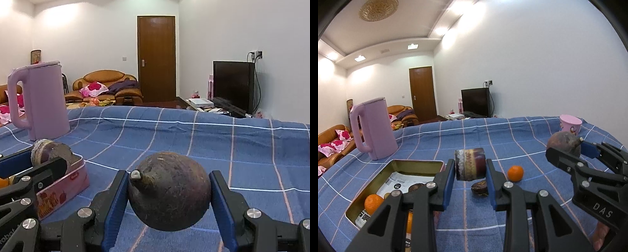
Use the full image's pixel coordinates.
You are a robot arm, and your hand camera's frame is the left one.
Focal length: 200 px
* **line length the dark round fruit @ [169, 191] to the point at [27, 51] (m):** 4.9
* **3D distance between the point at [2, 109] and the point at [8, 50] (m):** 1.7
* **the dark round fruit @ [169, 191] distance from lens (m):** 0.1
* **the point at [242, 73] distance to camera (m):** 1.5
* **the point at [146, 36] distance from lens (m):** 4.1
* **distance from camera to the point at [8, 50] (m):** 2.9
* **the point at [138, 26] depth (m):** 4.0
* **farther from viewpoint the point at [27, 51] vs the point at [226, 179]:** point at [27, 51]
